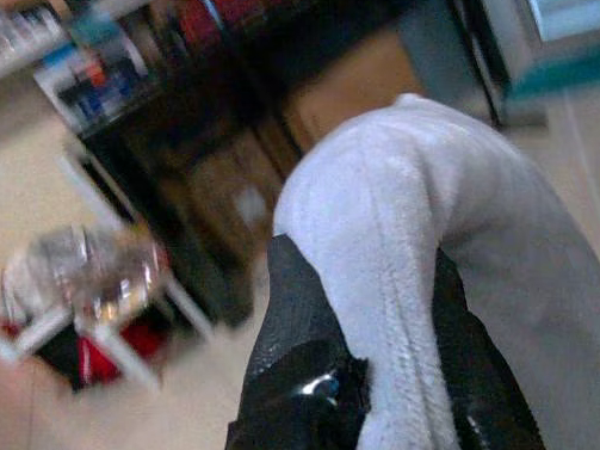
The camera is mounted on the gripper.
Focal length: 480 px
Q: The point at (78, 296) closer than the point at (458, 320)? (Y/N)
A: N.
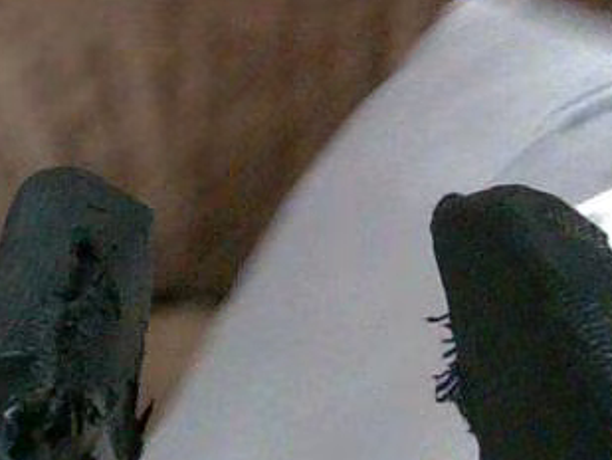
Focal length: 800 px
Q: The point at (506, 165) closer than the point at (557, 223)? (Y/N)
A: N.
